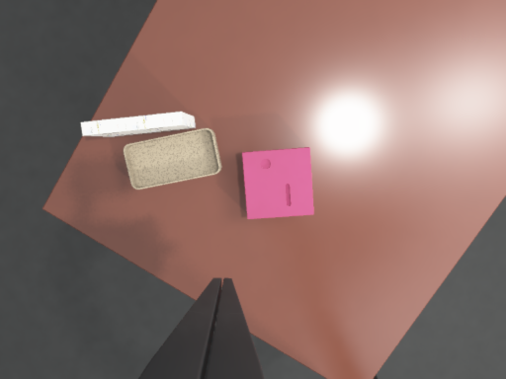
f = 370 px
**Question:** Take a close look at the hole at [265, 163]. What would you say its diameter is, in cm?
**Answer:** 1.4

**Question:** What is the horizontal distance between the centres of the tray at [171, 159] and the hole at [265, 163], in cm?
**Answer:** 13.1

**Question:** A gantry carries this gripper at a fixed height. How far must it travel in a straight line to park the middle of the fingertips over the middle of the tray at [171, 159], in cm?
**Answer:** 11.6

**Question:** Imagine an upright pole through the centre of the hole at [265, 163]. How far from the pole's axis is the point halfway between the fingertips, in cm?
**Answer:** 4.1

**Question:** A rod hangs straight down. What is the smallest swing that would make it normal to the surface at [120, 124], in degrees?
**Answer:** 0

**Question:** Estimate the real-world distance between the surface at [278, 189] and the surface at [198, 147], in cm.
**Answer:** 13.1

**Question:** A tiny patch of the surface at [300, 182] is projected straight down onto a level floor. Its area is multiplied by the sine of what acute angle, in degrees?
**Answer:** 90

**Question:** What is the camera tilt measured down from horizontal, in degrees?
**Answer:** 83

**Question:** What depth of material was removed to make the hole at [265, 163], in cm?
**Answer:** 0.3

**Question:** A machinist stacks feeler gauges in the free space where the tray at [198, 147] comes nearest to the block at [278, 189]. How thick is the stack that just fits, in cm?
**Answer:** 3.3

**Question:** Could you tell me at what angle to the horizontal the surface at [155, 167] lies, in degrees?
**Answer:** 0

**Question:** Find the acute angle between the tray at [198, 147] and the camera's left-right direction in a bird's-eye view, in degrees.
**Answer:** 11

